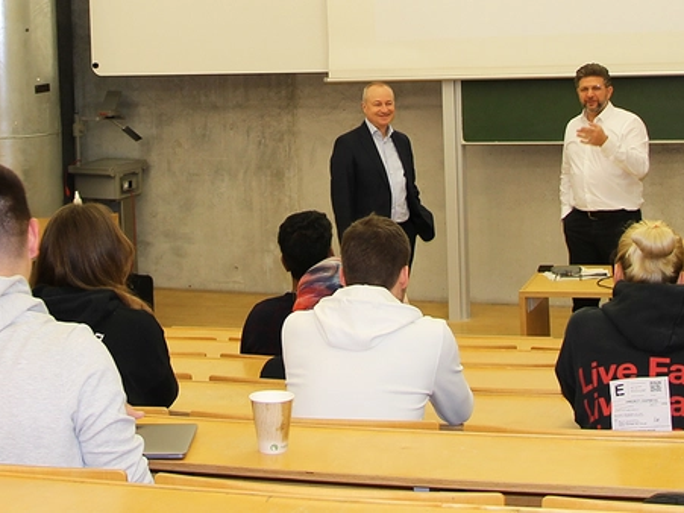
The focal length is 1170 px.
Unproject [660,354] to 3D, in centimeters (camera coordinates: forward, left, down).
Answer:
(299, -82, 25)

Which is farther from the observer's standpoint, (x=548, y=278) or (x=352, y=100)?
(x=352, y=100)

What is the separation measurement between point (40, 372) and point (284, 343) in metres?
1.05

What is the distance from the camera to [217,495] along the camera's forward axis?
2.01 m

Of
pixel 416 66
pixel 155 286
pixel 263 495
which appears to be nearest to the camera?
pixel 263 495

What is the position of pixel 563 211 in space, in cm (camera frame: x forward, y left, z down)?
(676, -128, -26)

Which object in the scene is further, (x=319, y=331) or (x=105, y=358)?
(x=319, y=331)

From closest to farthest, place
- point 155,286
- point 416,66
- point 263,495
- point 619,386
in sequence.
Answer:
point 263,495 < point 619,386 < point 416,66 < point 155,286

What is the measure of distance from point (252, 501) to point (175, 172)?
7.35m

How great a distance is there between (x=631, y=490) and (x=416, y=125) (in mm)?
6296

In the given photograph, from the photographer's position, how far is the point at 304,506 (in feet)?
6.33

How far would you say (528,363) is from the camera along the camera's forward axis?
450cm

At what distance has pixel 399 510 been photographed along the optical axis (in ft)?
6.16

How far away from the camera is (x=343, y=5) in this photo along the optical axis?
25.7ft

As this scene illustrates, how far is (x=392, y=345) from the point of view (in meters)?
3.01

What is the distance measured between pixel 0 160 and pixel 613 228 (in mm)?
4220

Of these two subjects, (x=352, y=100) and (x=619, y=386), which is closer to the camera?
(x=619, y=386)

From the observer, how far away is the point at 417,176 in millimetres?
8458

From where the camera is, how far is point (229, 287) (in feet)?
30.1

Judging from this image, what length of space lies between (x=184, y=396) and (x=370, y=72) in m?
4.52

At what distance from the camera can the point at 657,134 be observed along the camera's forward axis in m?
7.27

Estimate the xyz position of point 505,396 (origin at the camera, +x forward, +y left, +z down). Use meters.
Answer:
(3.59, -0.50, 0.43)

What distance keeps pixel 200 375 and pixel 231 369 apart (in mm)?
131
